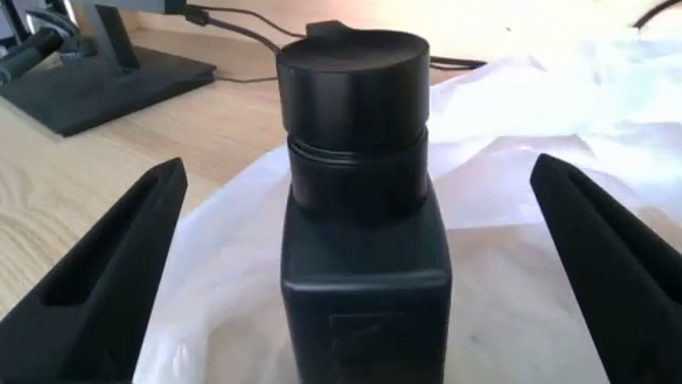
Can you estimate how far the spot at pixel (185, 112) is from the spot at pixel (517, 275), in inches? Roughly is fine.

13 in.

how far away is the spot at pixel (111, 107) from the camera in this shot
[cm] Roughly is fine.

43 cm.

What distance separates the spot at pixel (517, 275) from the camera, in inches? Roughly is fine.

9 in.

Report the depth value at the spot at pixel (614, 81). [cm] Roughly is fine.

21 cm.

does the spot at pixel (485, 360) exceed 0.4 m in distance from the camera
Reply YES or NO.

NO.

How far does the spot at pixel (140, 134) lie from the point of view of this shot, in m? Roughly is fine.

0.40 m.

